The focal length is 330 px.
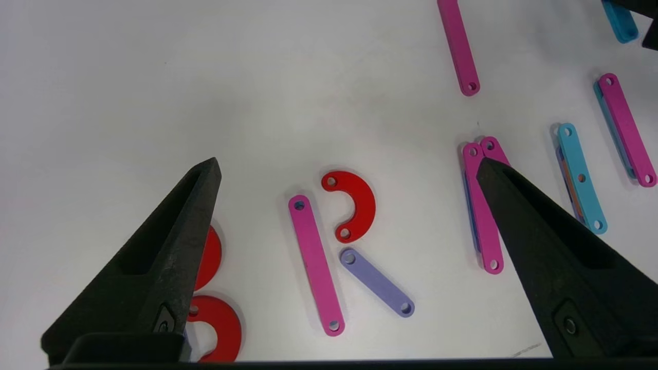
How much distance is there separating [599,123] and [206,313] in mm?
449

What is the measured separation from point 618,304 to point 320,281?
0.25m

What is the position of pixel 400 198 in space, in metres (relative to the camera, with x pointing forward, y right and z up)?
(0.327, 0.073, -0.015)

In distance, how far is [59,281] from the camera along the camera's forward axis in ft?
0.93

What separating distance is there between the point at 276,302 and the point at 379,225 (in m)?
0.12

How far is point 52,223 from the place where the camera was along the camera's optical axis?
288mm

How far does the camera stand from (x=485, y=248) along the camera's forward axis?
321 millimetres

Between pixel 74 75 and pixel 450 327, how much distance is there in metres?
0.43

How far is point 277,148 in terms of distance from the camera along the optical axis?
0.32 m

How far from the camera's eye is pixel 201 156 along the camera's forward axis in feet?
1.01

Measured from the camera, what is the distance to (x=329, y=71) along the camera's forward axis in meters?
0.33

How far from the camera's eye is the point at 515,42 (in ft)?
1.18

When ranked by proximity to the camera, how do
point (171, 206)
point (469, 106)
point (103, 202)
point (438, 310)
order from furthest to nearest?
point (469, 106)
point (438, 310)
point (103, 202)
point (171, 206)

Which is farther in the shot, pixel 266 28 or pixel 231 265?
pixel 266 28

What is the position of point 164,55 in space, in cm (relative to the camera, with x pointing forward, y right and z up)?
(31.5, -15.4, 12.1)

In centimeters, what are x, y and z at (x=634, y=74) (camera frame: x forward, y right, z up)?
(37.2, 34.9, 12.2)

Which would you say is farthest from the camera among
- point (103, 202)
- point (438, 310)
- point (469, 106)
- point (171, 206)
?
point (469, 106)

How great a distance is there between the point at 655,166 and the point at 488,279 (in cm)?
23.5

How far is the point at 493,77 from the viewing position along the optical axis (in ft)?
1.16

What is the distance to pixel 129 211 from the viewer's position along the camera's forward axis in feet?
0.97

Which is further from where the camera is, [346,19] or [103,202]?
[346,19]

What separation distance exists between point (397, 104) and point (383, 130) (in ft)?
0.11
